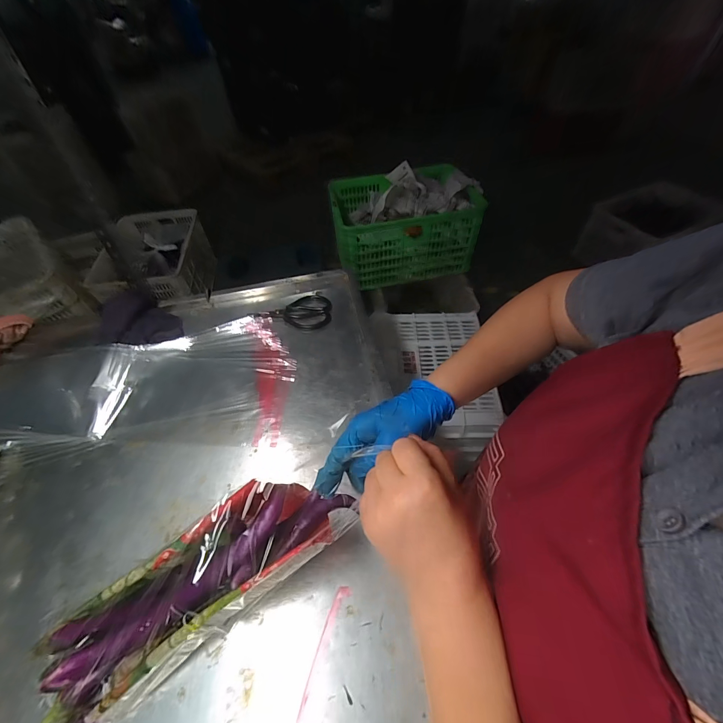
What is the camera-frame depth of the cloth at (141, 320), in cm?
69.7
